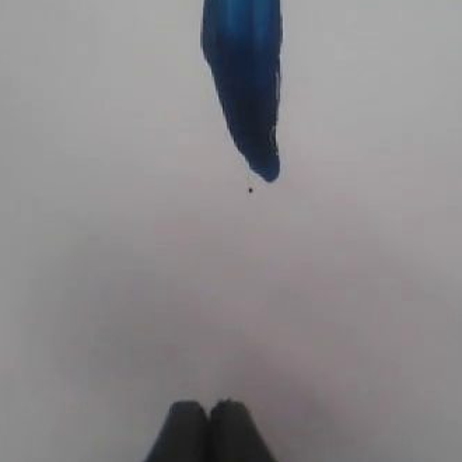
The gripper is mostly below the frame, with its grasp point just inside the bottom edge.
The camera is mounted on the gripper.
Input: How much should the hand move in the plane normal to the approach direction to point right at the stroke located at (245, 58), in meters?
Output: It's 0.010 meters right and 0.061 meters up in the gripper's frame.
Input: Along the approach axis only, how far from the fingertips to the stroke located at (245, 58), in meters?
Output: Still 0.071 meters.
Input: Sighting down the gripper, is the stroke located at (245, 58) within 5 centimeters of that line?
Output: no
